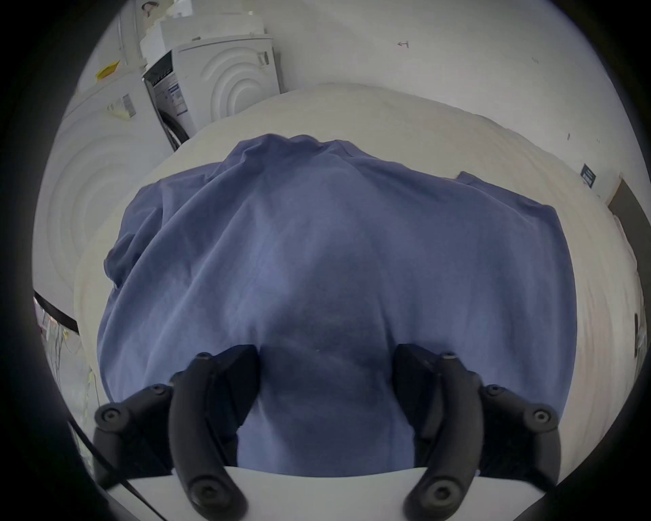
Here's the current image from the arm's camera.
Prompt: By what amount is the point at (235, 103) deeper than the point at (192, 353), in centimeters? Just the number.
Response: 39.8

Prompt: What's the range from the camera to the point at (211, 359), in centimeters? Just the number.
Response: 8.7

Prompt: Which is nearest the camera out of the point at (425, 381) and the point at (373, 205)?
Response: point at (425, 381)

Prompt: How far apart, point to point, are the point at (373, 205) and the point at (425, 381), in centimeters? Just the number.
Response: 15.1

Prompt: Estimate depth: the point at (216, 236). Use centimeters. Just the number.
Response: 17.6

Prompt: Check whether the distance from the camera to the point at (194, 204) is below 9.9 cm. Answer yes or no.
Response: No

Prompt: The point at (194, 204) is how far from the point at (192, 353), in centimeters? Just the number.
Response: 15.3

